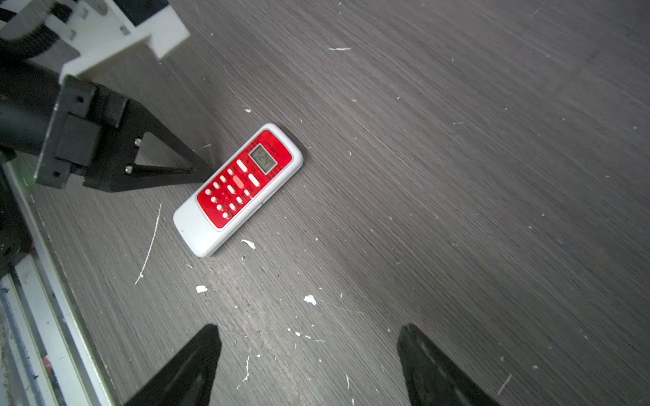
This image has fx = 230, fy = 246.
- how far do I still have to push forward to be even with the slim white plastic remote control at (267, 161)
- 5.8 inches
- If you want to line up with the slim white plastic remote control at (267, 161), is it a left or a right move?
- left
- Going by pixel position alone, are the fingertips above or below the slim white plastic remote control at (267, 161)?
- below
